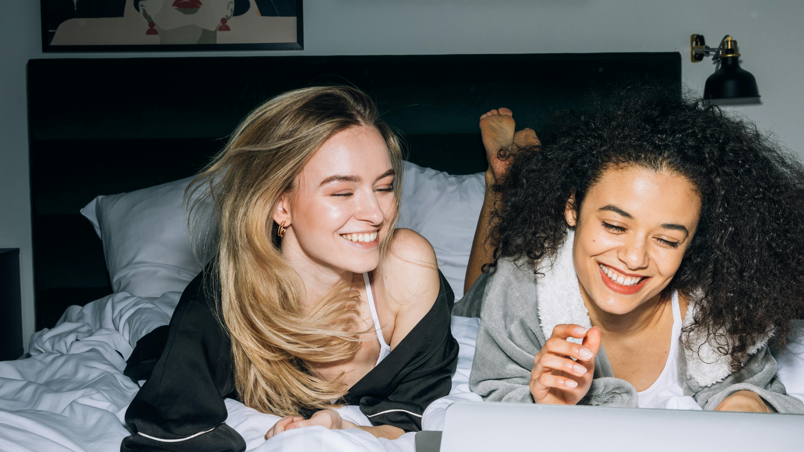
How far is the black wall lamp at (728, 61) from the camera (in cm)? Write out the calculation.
Edge pixels: (691, 35), (758, 97)
True size ≈ 32.3 cm
Size in pixels = √((758 − 691)² + (97 − 35)²) = 91 px
Focal length ≈ 670 px
Depth = focal length × true size ÷ size in pixels = 670 × 32.3 ÷ 91 = 237.8 cm
